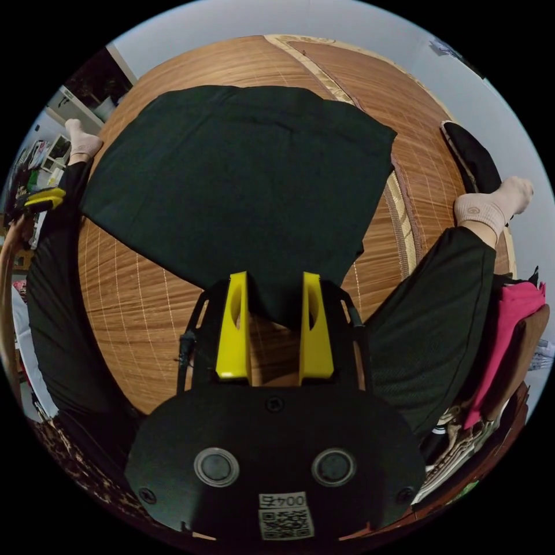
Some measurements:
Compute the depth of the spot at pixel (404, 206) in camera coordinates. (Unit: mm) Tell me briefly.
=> The spot at pixel (404, 206) has a depth from the camera of 227 millimeters.
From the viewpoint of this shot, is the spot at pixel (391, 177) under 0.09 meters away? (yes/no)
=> no
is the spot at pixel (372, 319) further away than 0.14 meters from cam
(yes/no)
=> yes
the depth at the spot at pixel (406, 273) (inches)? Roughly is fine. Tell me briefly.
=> The distance from the camera to the spot at pixel (406, 273) is 9 inches.
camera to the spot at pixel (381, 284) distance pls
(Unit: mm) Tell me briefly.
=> The spot at pixel (381, 284) has a depth from the camera of 235 millimeters.
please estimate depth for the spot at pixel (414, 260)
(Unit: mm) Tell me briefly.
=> The spot at pixel (414, 260) appears at a camera distance of 230 millimeters.
